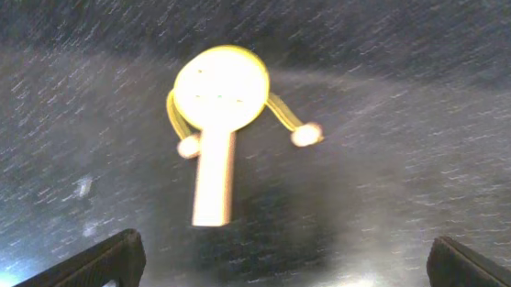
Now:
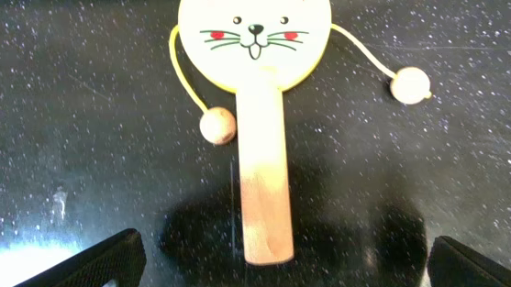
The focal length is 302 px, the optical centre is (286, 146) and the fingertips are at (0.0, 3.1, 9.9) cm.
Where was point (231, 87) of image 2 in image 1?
[200, 127]
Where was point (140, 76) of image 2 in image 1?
[146, 114]
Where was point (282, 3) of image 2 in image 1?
[238, 84]
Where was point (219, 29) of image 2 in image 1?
[198, 94]
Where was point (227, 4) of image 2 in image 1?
[207, 80]
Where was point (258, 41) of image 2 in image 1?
[221, 102]
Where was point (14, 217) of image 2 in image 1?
[49, 192]
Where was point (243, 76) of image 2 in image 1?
[209, 120]
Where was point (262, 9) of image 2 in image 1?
[226, 86]
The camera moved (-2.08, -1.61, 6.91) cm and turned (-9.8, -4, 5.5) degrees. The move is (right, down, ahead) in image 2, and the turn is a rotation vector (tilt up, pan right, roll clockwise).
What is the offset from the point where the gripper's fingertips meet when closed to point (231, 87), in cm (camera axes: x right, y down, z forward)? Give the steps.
Same point in image 1: (200, 127)
Lens distortion: small, but the shift is too small to rely on once the turn is undone
Estimated depth ≈ 8.5 cm
Right of the camera = (x − centre x) × depth ÷ focal length = (231 − 286) × 8.5 ÷ 302 = -1.5 cm
Down from the camera = (y − centre y) × depth ÷ focal length = (87 − 146) × 8.5 ÷ 302 = -1.7 cm
Offset = (right, down, depth) − fingertips = (-1.5, -1.7, 8.5) − (0.0, 3.1, 9.9) = (-1.5, -4.8, -1.4) cm
Is that point where the fingertips would close? no
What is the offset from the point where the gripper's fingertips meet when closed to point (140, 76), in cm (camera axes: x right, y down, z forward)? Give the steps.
Same point in image 1: (146, 114)
Lens distortion: small
With the camera's turn undone = (146, 114) rotated by (9.8, 4, -5.5) degrees = (162, 75)
Shift in x = 162 − 140 = 22 px
Pixels from centre = 162 − 286 = -124 px
Depth = (focal length × move right − pixels from centre × move ahead) ÷ shift = (302 × (-2.08) − (-124) × 6.91) ÷ 22 = (-628.16 − (-856.84)) ÷ 22 = 228.68 ÷ 22 = 10.4 cm
Right of the camera = (x − centre x) × depth ÷ focal length = (140 − 286) × 10.4 ÷ 302 = -5.0 cm
Down from the camera = (y − centre y) × depth ÷ focal length = (76 − 146) × 10.4 ÷ 302 = -2.4 cm
Offset = (right, down, depth) − fingertips = (-5.0, -2.4, 10.4) − (0.0, 3.1, 9.9) = (-5.0, -5.5, 0.5) cm
Is that point where the fingertips would close? no
